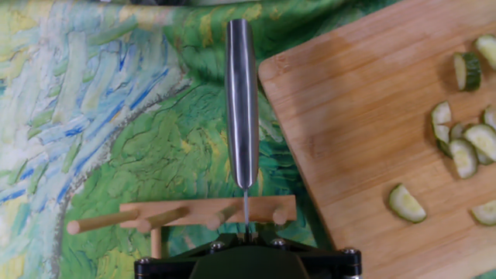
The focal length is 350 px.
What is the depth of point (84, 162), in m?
0.335
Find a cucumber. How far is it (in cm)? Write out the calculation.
Pixel: (404, 204)
Opposite edges: (392, 190), (418, 221)
Apparent span = sqrt((418 - 392)^2 + (221 - 190)^2) = 40 px
Actual span ≈ 3.3 cm
Distance = focal length * actual span / apparent span = 350 * 3.3 / 40 = 28.9 cm
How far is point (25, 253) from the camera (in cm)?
33.1
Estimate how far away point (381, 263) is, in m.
0.290
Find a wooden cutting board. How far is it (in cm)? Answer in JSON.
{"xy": [355, 85], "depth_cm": 30.6}
